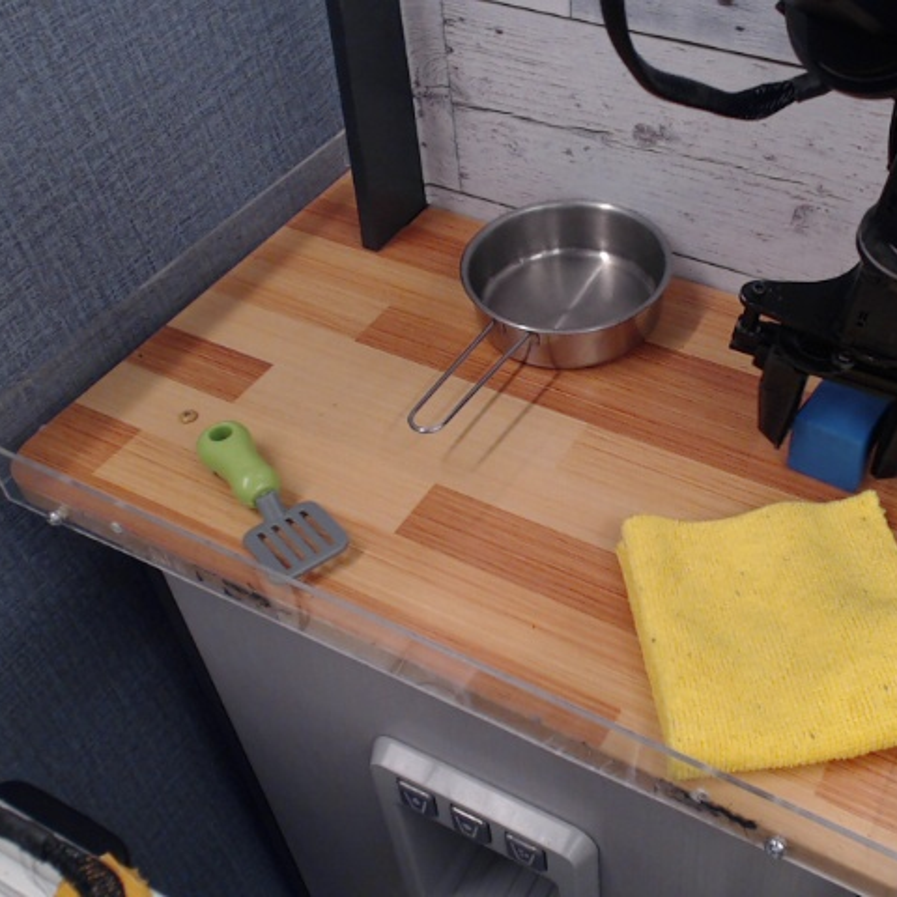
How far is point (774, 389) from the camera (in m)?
0.430
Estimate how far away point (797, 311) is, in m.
0.411
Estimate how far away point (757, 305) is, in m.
0.411
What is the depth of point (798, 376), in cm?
42.0
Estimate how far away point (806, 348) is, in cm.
42.5
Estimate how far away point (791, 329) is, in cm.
42.0
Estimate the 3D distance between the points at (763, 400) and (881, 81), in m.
0.191
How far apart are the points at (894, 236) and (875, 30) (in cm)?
13.3
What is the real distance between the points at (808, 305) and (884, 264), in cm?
5.2
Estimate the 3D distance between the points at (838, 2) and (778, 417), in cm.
23.1
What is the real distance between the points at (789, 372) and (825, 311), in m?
0.026
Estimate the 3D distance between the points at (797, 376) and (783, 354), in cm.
1.0
